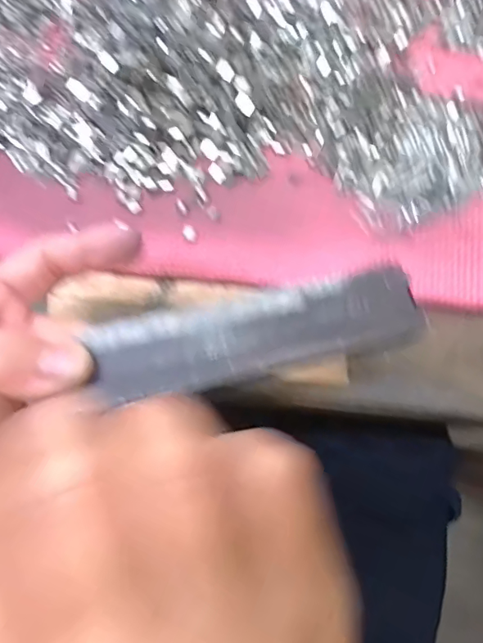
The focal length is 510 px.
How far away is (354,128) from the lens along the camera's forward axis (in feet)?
0.993

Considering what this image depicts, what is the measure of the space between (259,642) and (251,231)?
0.231 metres

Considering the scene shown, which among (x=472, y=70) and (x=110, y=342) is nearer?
(x=110, y=342)

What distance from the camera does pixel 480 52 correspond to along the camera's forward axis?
0.314m

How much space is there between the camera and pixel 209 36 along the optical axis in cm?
29.9

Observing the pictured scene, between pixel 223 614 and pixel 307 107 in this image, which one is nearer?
pixel 223 614

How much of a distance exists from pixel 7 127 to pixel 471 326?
300mm

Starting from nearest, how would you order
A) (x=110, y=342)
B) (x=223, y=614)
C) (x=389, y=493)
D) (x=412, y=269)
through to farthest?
(x=223, y=614) < (x=110, y=342) < (x=412, y=269) < (x=389, y=493)

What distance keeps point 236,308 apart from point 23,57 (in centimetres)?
24.4

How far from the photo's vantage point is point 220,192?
0.990 ft

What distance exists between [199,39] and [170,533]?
287mm

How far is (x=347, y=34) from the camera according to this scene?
0.318 meters

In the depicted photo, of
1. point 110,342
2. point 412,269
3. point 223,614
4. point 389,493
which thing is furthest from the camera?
point 389,493

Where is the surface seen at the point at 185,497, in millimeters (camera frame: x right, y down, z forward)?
(-11, 34, 98)

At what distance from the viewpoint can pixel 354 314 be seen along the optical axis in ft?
0.648

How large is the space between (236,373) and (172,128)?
181 millimetres

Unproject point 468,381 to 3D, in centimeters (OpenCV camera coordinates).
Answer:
(13.1, 3.5, 29.2)

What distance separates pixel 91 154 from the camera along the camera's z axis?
0.304 metres

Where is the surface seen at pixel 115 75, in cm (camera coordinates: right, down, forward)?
(-7.5, -14.6, 30.2)

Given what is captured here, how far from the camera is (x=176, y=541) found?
0.312 ft

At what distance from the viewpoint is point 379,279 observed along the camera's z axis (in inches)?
7.93

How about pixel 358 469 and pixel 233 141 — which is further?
pixel 358 469

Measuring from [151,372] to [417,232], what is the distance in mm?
191
